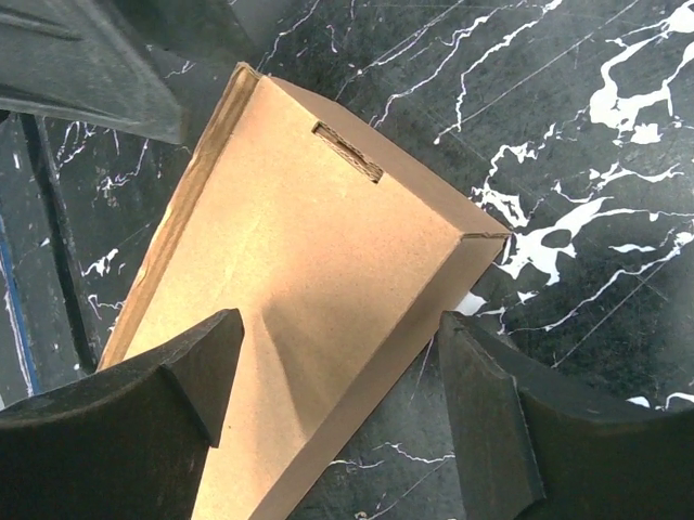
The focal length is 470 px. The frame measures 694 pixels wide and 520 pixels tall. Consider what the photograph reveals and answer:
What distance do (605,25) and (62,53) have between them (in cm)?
16.4

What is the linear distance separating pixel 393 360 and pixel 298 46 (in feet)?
0.486

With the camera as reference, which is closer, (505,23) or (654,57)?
(654,57)

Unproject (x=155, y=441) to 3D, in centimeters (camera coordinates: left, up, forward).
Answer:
(3.5, -3.4, 8.7)

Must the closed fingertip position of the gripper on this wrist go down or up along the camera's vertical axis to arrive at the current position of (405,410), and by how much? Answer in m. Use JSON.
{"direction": "down", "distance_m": 0.043}

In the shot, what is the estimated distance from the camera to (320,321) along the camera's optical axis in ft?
0.489

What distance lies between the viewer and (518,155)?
16.5 centimetres

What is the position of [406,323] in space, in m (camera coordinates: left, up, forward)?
(-0.018, -0.019, 0.142)

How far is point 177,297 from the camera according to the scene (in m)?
0.188

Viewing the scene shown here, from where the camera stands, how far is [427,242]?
0.129 metres

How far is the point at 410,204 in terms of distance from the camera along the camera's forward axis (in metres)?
0.132

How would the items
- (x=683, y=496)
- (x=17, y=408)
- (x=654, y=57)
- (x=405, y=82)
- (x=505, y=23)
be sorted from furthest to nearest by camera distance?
(x=405, y=82) → (x=505, y=23) → (x=654, y=57) → (x=17, y=408) → (x=683, y=496)

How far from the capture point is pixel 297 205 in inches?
6.04

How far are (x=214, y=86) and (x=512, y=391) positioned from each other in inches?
8.77

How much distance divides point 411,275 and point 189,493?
76 mm

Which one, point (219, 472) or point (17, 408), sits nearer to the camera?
point (17, 408)

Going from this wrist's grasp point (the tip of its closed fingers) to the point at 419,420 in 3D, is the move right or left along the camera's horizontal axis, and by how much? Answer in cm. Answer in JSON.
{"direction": "right", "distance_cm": 3.3}

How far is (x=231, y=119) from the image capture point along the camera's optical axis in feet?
0.555

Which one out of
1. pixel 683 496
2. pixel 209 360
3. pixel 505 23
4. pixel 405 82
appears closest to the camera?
pixel 683 496

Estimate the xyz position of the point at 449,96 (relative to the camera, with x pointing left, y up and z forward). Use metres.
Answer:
(-0.039, 0.062, 0.178)

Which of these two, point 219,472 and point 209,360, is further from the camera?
point 219,472

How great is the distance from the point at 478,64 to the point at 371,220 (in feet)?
0.263

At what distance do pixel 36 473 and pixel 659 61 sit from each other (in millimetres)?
180

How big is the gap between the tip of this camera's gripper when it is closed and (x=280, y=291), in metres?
0.022

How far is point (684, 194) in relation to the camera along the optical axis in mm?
139

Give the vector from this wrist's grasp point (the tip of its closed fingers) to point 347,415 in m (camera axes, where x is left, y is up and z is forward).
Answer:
(-0.004, -0.036, 0.018)

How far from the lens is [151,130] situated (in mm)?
142
